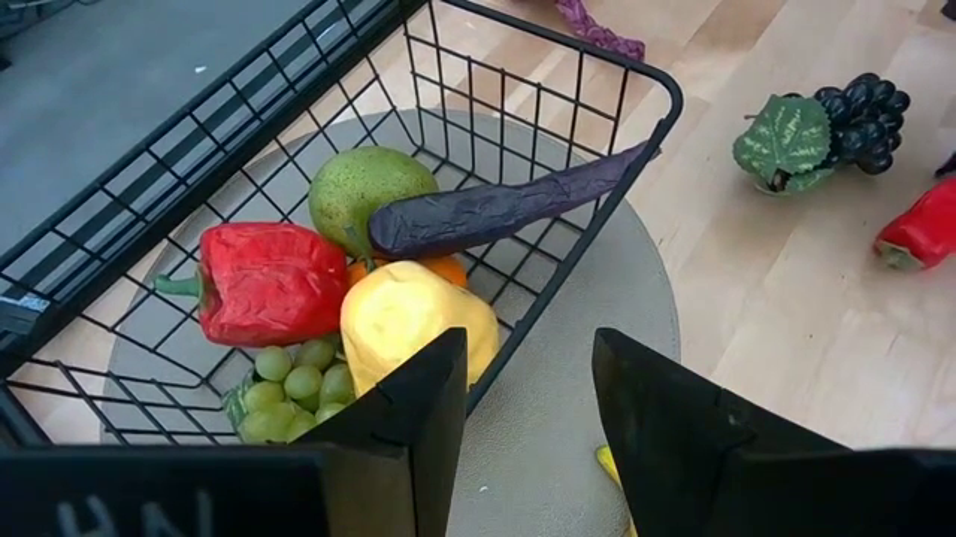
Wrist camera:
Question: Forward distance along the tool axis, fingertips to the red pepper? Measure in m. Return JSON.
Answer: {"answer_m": 0.140}

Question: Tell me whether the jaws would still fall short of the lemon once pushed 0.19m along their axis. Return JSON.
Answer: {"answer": false}

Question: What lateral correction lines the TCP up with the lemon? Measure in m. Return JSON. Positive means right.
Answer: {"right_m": -0.040}

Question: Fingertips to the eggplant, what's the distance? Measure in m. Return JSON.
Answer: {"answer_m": 0.176}

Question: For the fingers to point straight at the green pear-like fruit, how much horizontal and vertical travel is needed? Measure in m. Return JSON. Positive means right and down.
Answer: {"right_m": -0.080, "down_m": -0.004}

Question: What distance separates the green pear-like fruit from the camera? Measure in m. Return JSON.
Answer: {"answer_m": 0.289}

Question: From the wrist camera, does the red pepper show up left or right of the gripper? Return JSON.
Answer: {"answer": "left"}

